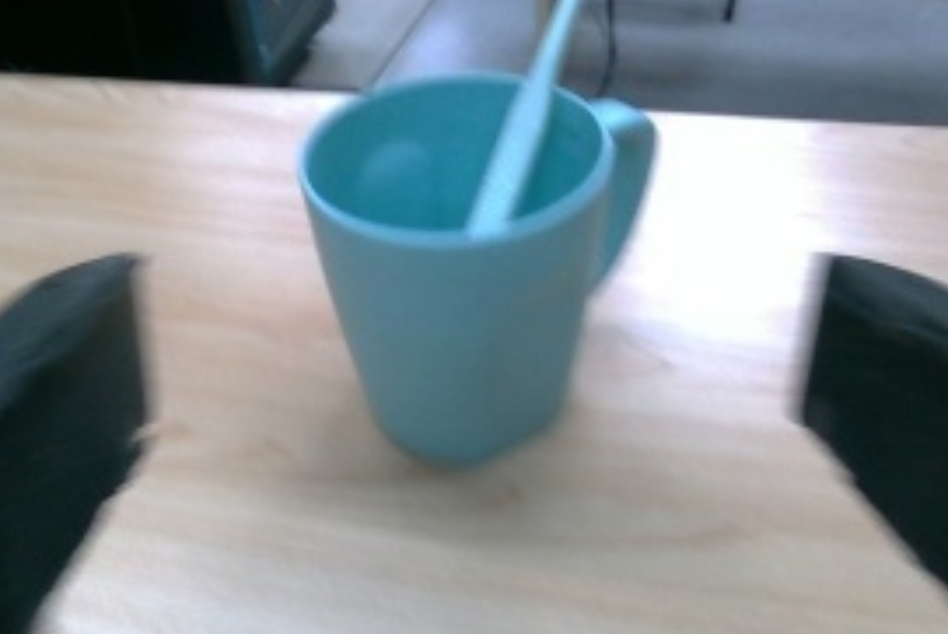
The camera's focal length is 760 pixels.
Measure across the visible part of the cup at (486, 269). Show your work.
Actual span ≈ 12.0 cm
Opposite edges: (429, 78), (536, 434)
Apparent span = √((536 − 429)² + (434 − 78)²) = 372 px
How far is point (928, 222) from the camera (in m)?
0.323
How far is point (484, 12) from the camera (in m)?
2.124
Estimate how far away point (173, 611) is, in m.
0.217
